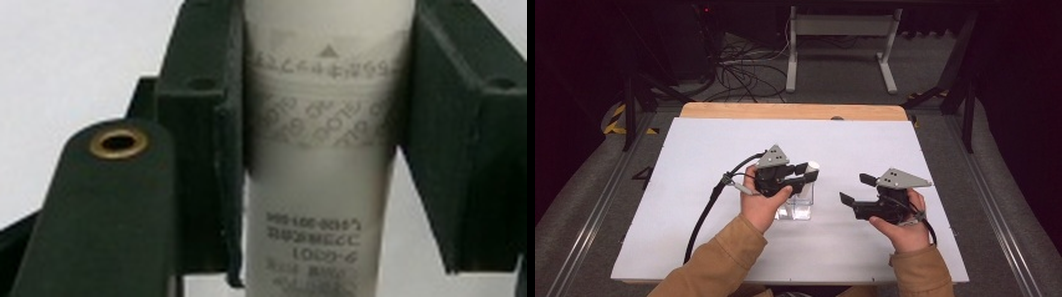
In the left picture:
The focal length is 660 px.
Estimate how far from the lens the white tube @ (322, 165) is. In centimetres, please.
about 8.9 centimetres
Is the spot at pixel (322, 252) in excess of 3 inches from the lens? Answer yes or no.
yes
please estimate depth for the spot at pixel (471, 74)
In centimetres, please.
about 7.1 centimetres
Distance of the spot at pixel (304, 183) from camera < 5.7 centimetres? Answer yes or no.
no
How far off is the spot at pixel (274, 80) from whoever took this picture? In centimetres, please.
about 8.6 centimetres
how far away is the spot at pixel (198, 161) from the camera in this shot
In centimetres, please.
about 7.8 centimetres
